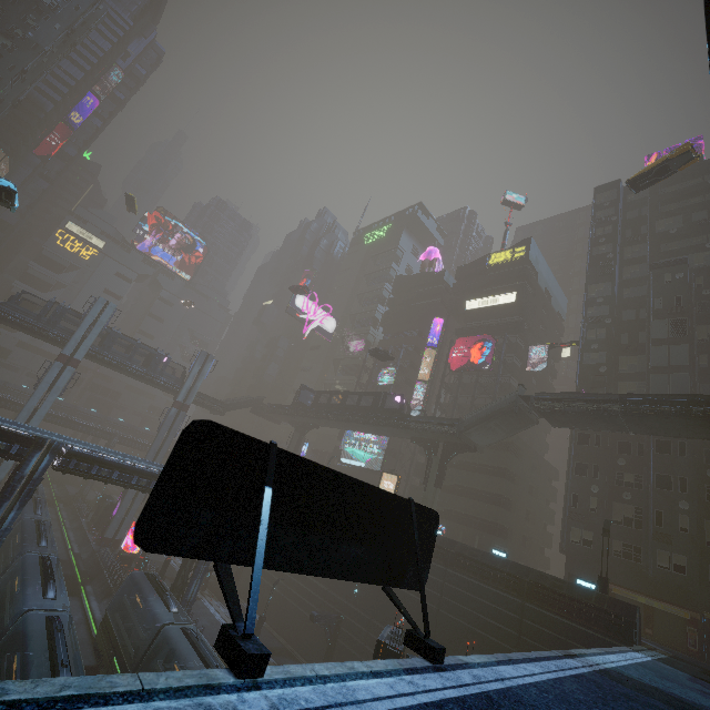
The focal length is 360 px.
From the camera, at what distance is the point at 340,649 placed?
31109mm

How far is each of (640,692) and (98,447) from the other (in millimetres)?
32057

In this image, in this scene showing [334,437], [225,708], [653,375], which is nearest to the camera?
[225,708]

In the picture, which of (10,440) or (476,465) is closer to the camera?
(10,440)

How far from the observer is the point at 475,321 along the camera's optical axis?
178 ft

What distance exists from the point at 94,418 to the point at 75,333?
145ft

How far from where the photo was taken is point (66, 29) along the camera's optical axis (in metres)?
62.2

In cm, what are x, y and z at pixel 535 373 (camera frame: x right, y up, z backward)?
(2569, -261, -5059)

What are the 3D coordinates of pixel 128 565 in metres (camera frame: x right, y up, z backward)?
(-25.42, -23.56, -39.78)

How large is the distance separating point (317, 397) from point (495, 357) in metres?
25.7

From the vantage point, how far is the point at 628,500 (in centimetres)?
3170

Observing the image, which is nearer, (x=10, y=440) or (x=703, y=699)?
(x=703, y=699)

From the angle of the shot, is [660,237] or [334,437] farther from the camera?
[334,437]

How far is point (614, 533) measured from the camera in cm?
3131

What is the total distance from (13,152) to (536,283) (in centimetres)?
11099

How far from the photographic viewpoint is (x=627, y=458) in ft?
109

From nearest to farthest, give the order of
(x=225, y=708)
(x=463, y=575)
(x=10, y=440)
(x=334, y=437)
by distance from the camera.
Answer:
1. (x=225, y=708)
2. (x=10, y=440)
3. (x=463, y=575)
4. (x=334, y=437)

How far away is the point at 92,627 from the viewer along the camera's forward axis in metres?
28.4

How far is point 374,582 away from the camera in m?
8.33

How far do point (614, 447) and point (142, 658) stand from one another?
133 feet

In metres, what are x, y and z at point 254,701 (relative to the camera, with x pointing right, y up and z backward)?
(-1.17, -4.04, -4.14)

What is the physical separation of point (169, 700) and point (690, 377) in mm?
42322

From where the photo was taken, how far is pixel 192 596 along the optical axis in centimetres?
2809
